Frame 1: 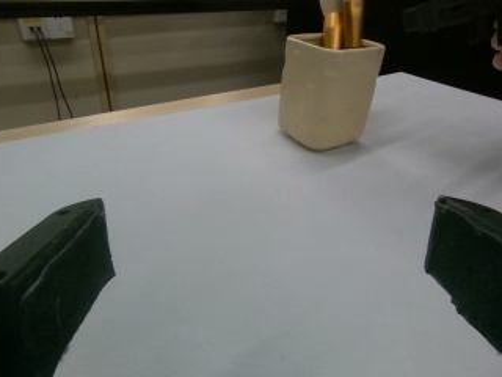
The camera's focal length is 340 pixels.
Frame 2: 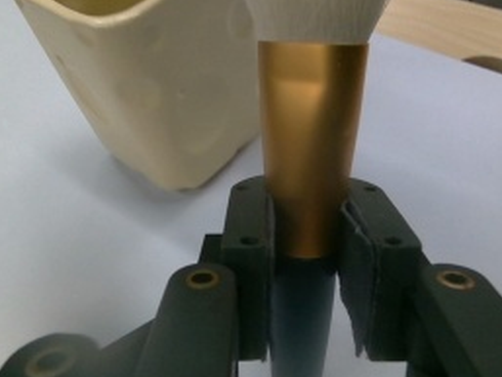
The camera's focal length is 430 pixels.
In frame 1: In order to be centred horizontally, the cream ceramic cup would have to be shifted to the left.
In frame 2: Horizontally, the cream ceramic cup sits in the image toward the left.
